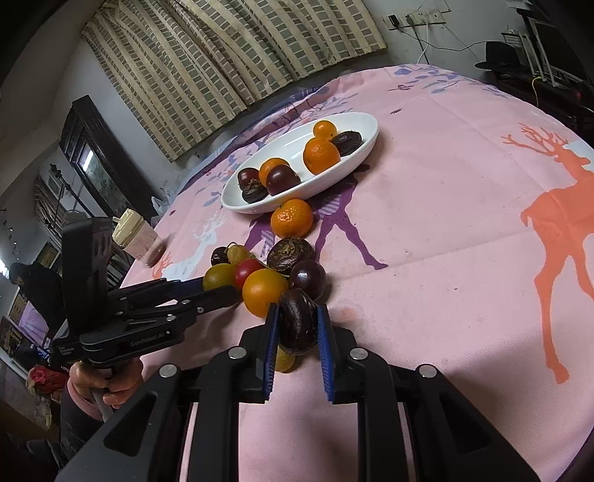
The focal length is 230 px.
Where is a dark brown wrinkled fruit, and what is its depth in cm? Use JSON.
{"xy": [297, 317], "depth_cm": 11.5}
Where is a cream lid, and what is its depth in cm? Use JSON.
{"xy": [130, 221], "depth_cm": 37.0}
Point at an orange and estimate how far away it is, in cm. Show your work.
Location: (291, 220)
Edge pixels: (270, 218), (312, 218)
Size in pixels = 312 - 270 = 42 px
Actual size ≈ 4.1 cm
Depth = focal length × actual size / size in pixels = 230 × 4.1 / 42 = 22.5 cm
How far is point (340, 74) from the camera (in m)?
0.88
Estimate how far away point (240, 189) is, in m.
0.34
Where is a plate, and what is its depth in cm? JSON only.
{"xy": [287, 146], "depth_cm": 40.2}
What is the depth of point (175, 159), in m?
1.26
